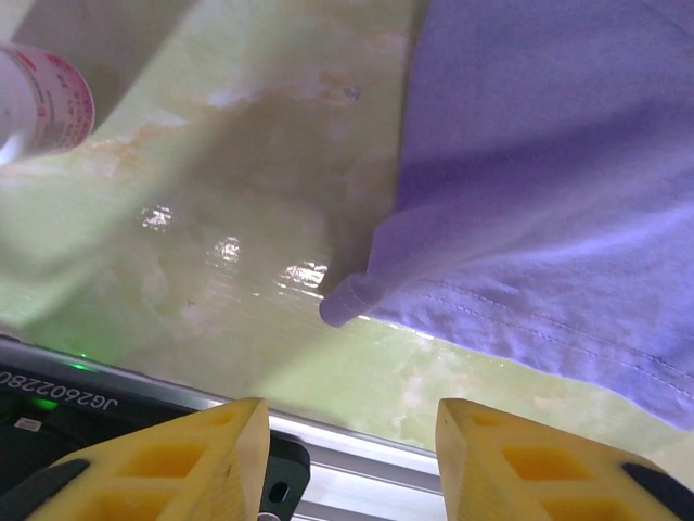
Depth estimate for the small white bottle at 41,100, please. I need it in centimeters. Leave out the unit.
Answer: 9.7
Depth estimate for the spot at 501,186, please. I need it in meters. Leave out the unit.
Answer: 0.140
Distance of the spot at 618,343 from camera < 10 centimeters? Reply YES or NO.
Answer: NO
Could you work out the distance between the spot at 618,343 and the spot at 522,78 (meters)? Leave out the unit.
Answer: 0.110
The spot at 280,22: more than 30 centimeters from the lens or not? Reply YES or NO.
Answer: NO
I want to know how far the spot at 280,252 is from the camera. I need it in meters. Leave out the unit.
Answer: 0.142
